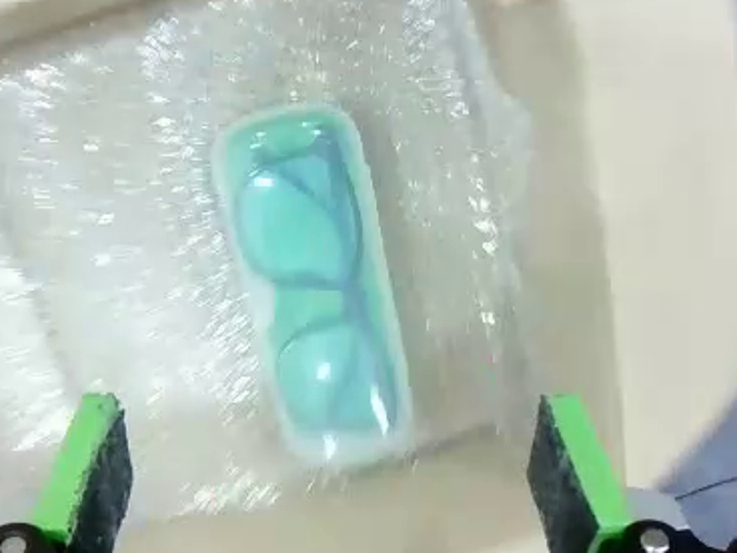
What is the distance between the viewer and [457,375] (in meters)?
0.333

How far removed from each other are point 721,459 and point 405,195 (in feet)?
4.912

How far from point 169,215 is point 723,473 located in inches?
62.54

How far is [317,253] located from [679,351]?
15.0 centimetres

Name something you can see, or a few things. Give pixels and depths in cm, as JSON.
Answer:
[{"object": "mint green case", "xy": [315, 283], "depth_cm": 29.0}]

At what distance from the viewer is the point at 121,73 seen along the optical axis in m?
0.275

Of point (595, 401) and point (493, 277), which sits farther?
point (493, 277)

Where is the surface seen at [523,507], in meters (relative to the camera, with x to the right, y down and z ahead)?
(0.069, 0.102, 0.304)

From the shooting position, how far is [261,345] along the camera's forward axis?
0.302 metres

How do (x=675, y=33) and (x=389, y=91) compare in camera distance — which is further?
(x=389, y=91)

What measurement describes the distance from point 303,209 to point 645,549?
20.8 centimetres

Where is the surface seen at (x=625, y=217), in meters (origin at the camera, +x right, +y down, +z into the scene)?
(0.086, -0.019, 0.231)

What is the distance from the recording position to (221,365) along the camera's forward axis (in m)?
0.323

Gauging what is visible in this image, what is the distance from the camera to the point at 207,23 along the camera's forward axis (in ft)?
0.898

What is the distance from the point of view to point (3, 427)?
0.318 metres

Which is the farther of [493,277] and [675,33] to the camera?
[493,277]

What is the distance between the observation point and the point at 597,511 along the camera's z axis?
10.4 cm

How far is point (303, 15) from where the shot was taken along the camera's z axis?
0.277 m
